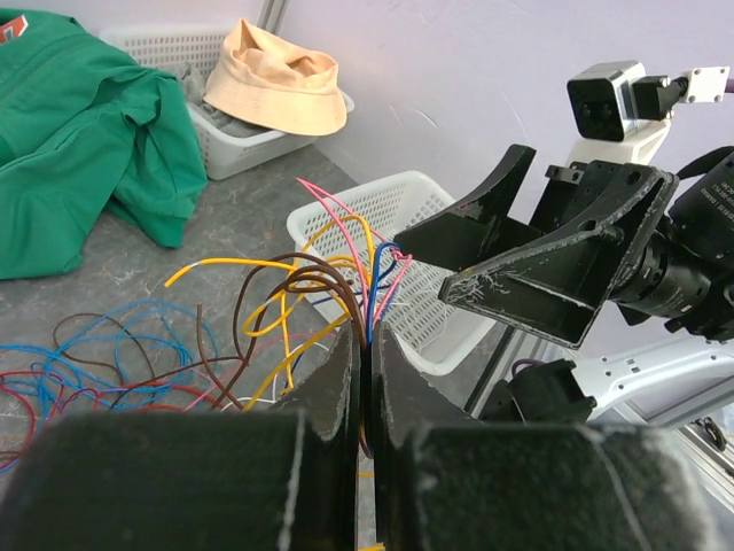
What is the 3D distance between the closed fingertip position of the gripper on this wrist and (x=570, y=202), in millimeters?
197

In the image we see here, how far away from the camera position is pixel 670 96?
247 millimetres

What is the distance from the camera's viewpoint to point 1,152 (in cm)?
42.5

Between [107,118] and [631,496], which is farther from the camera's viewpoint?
[107,118]

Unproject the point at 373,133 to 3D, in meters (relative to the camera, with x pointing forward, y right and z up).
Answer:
(0.852, 0.000, 0.272)

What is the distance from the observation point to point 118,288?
1.594 feet

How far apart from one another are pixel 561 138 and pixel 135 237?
2.041 feet

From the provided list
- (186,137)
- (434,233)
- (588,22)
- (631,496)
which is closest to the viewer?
(631,496)

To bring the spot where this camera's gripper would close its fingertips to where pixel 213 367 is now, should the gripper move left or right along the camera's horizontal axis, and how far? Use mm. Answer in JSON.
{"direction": "left", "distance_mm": 169}

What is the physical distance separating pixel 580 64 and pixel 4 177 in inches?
27.94

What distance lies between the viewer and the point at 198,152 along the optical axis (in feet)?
1.833

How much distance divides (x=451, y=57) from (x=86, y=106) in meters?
0.530

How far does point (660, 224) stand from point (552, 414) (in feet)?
0.877

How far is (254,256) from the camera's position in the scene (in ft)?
2.004

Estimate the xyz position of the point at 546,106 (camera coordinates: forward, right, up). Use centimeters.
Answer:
(68.6, 26.6, 26.3)

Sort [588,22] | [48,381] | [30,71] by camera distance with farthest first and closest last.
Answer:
1. [588,22]
2. [30,71]
3. [48,381]

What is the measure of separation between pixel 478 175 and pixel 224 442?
2.617 feet

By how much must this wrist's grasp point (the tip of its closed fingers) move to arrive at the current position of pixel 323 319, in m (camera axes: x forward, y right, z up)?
(0.447, -0.064, -0.038)

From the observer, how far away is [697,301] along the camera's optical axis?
0.310 meters

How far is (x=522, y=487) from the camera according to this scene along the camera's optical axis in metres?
0.030

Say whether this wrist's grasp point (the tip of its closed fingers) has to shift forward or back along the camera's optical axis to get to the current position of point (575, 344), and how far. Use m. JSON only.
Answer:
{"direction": "forward", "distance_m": 0.090}

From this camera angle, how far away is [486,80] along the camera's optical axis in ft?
2.344

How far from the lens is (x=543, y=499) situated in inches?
1.17

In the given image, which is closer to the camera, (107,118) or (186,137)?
(107,118)

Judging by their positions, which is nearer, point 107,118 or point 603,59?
point 107,118

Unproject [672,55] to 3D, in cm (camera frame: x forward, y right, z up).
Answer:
(58.8, 39.6, 29.3)

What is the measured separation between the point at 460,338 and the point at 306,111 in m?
0.398
